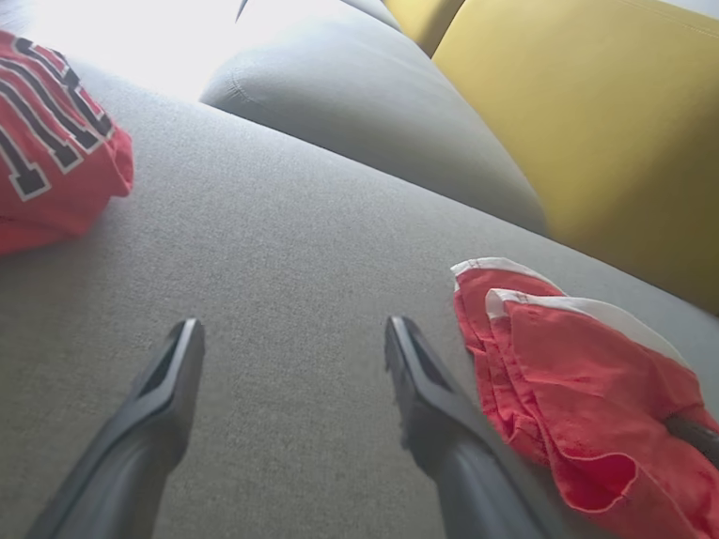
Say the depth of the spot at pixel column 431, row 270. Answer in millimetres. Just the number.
334

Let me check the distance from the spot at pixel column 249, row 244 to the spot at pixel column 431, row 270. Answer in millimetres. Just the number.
134

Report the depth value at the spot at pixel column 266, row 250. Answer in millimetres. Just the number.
268

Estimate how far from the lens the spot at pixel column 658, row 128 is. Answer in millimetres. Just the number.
685

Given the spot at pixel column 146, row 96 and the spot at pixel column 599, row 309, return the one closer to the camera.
spot at pixel column 599, row 309

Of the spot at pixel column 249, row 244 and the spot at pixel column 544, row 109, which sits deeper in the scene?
spot at pixel column 544, row 109

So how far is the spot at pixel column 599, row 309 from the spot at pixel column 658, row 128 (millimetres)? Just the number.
517

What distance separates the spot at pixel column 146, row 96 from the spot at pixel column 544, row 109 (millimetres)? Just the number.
765

